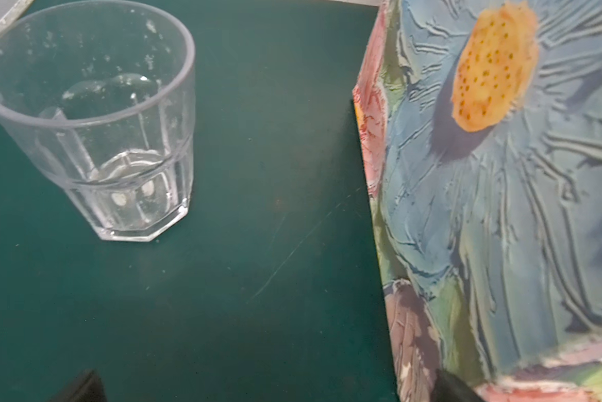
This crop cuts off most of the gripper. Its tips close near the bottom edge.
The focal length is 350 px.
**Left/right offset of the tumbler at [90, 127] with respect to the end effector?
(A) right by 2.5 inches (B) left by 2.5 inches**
B

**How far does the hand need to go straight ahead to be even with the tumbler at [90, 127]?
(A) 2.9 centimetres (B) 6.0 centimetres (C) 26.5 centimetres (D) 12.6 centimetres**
B

